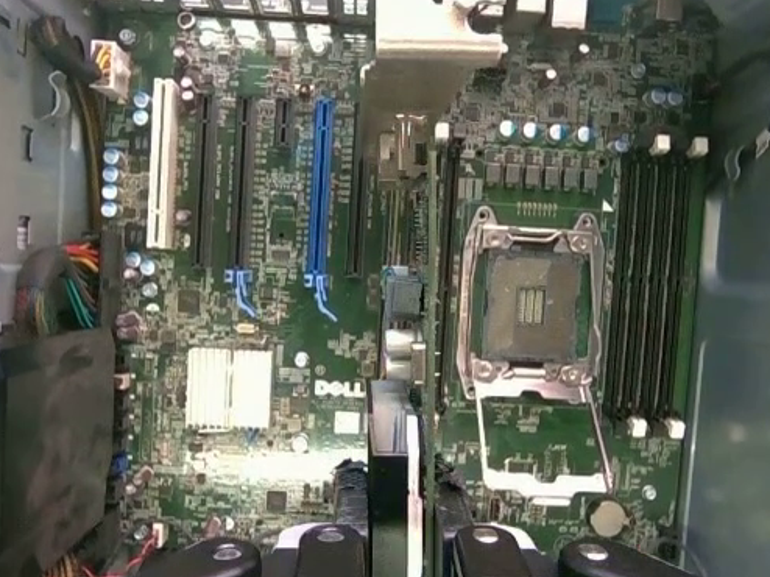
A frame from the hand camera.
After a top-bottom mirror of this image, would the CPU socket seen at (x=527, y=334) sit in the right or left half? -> right
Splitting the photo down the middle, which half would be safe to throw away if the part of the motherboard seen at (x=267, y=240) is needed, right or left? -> right
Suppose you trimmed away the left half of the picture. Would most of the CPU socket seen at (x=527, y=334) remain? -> yes
